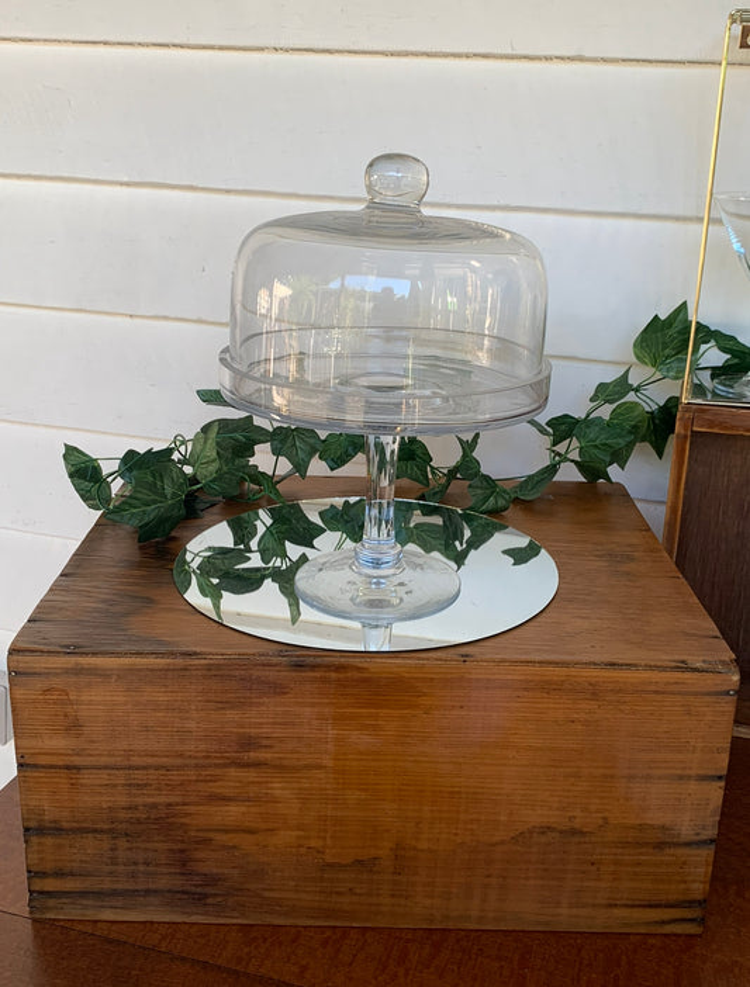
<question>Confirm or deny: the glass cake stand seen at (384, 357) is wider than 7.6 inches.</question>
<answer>yes</answer>
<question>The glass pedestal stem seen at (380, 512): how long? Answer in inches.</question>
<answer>4.5</answer>
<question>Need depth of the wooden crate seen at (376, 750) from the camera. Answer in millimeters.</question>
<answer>1236</answer>
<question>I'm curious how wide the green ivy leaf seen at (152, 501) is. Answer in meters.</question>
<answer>0.064</answer>
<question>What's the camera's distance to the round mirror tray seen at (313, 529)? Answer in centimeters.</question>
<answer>145.3</answer>
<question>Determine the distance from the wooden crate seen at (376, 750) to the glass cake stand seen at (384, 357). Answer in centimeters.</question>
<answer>30.0</answer>
